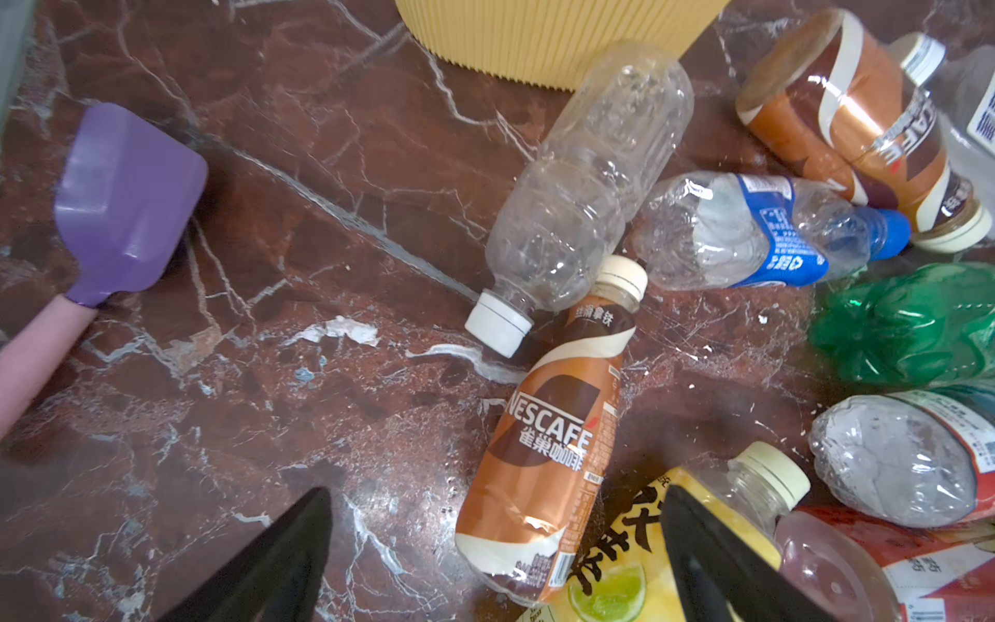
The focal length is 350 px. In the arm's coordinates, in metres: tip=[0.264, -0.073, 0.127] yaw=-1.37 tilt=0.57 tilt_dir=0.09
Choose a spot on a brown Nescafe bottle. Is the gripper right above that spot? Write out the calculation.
Brown Nescafe bottle: pixel (550, 457)
Spot straight below the gripper: (477, 418)
Offset right in the image ≈ 0.032 m
Offset up in the image ≈ -0.005 m
Image right, in the arm's axes = (cos(yaw), sin(yaw)) = (cos(-1.37), sin(-1.37)) = (0.199, -0.980)
Image up, in the arm's axes = (-sin(yaw), cos(yaw)) = (0.980, 0.199)
Move = offset right × image right + offset up × image up = 0.032 × (0.199, -0.980) + (-0.005) × (0.980, 0.199) = (0.001, -0.032) m
Goal = tip + move = (0.264, -0.073) + (0.001, -0.032) = (0.265, -0.105) m
Length of the move = √(0.001² + (-0.032)²) = 0.032 m
Lined up (within 0.02 m)? 0.032 ≥ 0.02, so no
